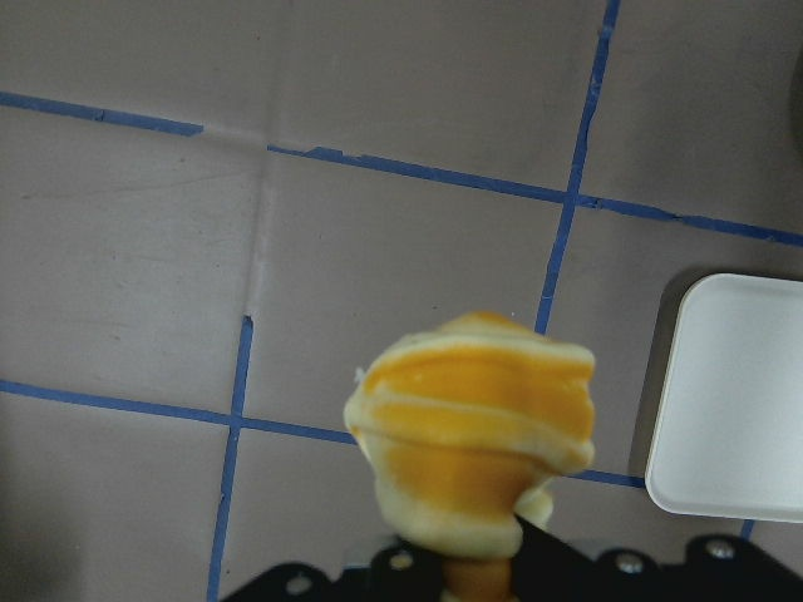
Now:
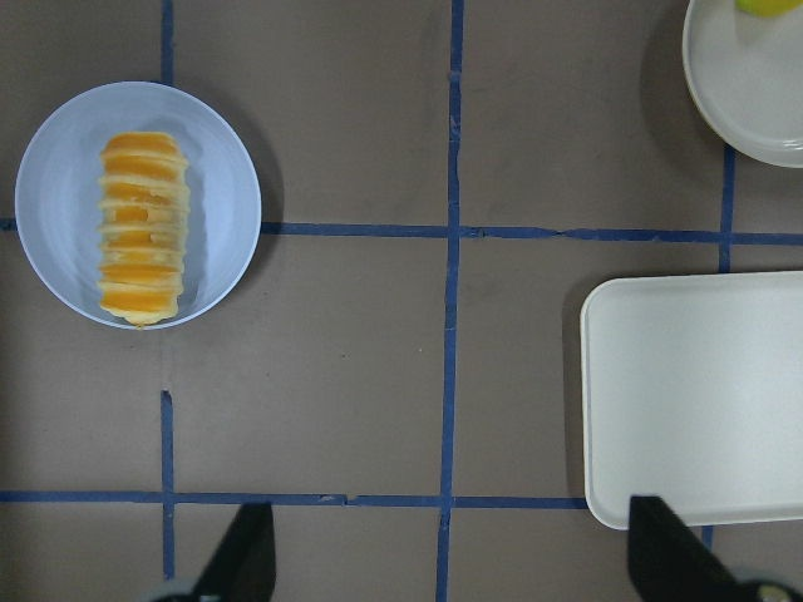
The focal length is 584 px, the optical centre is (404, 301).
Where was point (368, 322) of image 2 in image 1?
[465, 278]
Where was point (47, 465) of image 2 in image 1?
[114, 373]
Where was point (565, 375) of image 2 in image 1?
[650, 360]
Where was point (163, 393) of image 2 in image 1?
[245, 318]
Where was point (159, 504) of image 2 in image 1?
[226, 427]
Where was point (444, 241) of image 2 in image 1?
[559, 207]
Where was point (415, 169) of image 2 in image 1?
[545, 126]
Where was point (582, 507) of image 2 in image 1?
[639, 486]
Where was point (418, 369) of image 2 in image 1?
hidden
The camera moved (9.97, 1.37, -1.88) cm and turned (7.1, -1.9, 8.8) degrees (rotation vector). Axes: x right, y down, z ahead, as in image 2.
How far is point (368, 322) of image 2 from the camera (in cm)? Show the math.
In image 1: (465, 278)
Lens distortion: small
Without the rotation = (465, 278) rotated by (-7.1, 1.9, -8.8) degrees = (486, 340)
Parallax in x = 486 - 368 = 118 px
Pixels from centre = 486 - 404 = 82 px
Depth = (focal length * move right - pixels from centre * move ahead) / parallax = (584 * 9.97 - 82 * (-1.88)) / 118 = (5822.48 - (-154.16)) / 118 = 5976.64 / 118 = 50.6 cm
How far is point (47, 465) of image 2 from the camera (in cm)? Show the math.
In image 1: (114, 373)
Lens distortion: small
Without the rotation = (114, 373) rotated by (-7.1, 1.9, -8.8) degrees = (150, 489)
Parallax in x = 150 - 47 = 103 px
Pixels from centre = 150 - 404 = -254 px
Depth = (focal length * move right - pixels from centre * move ahead) / parallax = (584 * 9.97 - (-254) * (-1.88)) / 103 = (5822.48 - 477.52) / 103 = 5344.96 / 103 = 51.9 cm
